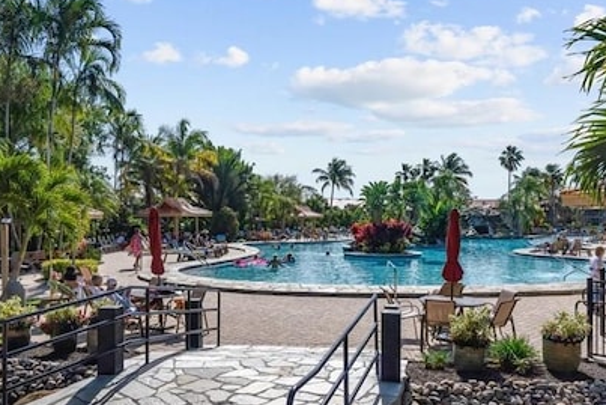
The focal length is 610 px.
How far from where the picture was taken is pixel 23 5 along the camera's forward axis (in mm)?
20219

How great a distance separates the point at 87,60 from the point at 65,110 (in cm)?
282

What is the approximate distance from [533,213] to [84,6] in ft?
148

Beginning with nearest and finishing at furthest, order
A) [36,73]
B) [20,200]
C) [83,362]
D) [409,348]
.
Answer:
[83,362] → [409,348] → [20,200] → [36,73]

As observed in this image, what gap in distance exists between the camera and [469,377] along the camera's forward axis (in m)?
7.73

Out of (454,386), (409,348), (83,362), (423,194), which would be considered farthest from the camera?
(423,194)

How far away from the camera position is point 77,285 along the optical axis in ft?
40.4

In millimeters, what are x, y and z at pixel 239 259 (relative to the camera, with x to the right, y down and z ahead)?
(-2962, 2706, 28410)

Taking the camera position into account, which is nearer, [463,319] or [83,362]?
[83,362]

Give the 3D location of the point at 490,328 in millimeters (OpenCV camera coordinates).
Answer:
(2673, 1800, 8520)

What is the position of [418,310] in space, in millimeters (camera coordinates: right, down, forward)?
(2239, 2099, 11608)

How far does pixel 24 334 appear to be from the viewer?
9751mm

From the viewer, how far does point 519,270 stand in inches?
1114

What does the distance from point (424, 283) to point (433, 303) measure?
42.6 ft

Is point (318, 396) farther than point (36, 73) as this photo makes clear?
No

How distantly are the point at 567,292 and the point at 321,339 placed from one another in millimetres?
8322

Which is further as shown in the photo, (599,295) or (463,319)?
(599,295)

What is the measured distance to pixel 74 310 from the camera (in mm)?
10328

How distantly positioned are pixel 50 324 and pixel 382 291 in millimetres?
6483

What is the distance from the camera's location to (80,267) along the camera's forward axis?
18.2 meters

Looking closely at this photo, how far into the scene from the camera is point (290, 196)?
60116 mm

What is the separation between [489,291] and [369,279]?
8632 millimetres
